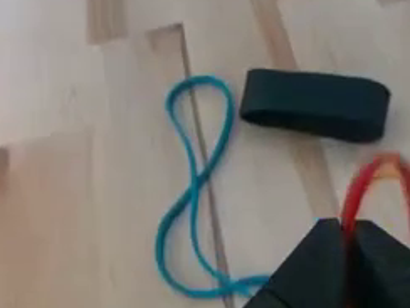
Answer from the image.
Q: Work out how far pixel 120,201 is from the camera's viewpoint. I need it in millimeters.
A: It's roughly 212 millimeters from the lens.
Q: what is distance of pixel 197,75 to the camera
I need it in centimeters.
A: Around 23 centimeters.
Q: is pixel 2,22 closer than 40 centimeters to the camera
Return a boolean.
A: True
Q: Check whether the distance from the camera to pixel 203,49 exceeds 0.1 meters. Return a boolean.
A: True
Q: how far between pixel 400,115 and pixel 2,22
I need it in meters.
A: Best guess: 0.19 meters.
